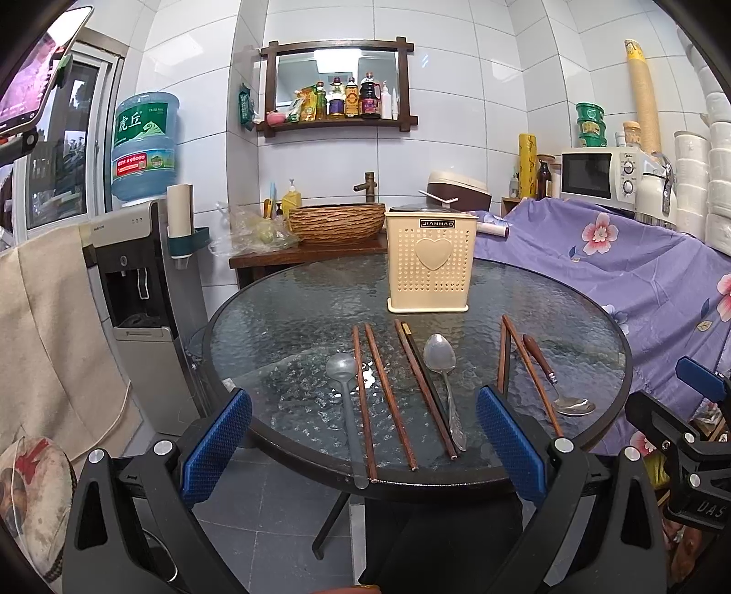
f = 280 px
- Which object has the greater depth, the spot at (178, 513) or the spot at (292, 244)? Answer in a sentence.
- Of the pair the spot at (178, 513) and the spot at (292, 244), the one farther out is the spot at (292, 244).
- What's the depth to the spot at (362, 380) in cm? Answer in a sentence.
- The camera is separated from the spot at (362, 380) by 28.6 centimeters.
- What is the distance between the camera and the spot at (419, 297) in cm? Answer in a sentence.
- The camera is separated from the spot at (419, 297) by 44.2 centimeters.
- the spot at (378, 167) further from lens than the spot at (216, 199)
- yes
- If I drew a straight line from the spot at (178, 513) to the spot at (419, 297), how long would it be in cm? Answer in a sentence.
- The actual distance between the spot at (178, 513) and the spot at (419, 297) is close to 42.7 centimeters.
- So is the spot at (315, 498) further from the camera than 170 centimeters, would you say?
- no
